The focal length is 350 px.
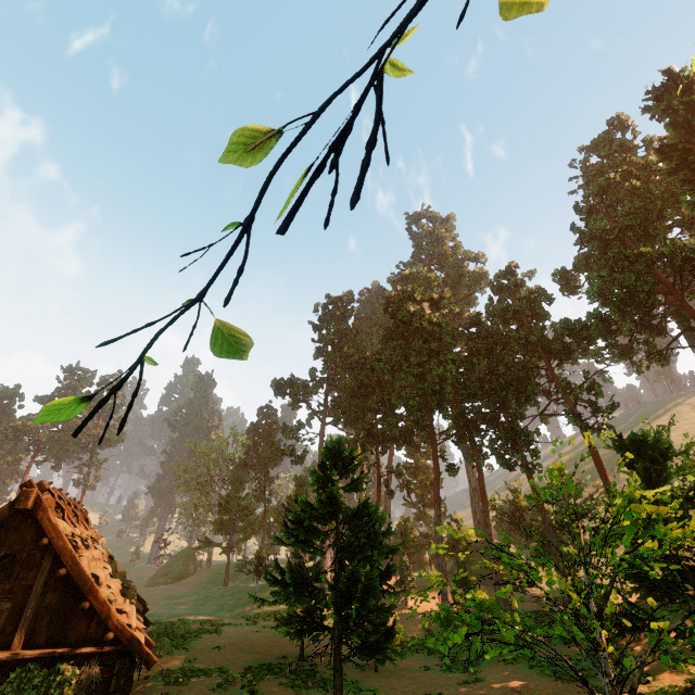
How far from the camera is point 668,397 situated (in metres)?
76.9

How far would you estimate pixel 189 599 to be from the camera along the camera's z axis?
131 feet

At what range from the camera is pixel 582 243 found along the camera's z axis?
29.8 meters

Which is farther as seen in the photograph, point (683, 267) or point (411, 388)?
point (411, 388)

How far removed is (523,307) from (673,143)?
51.1 feet

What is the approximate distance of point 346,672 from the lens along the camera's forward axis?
1797cm

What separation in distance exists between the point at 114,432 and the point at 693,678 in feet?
286

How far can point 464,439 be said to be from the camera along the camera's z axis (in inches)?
1226

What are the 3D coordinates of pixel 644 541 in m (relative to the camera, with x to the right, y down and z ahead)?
(4.33, 2.82, 5.06)

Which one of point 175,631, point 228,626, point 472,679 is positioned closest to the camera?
point 472,679

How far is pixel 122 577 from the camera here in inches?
667

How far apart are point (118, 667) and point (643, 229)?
3991 centimetres

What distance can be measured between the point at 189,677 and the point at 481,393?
2551 centimetres

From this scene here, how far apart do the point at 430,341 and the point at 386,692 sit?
988 inches

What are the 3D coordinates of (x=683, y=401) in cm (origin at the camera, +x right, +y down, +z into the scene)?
(6601, 1056, 6825)

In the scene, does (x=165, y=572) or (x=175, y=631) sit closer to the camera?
(x=175, y=631)

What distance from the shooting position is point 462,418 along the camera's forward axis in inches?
1162

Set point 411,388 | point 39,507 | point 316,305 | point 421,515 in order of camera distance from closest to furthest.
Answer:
point 39,507 → point 411,388 → point 316,305 → point 421,515

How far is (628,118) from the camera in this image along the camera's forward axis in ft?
125

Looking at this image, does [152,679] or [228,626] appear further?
[228,626]

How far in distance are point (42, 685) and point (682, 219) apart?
46988 millimetres

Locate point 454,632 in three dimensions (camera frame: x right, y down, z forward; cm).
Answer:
(177, 473, 576)

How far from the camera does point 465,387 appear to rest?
30.9 meters
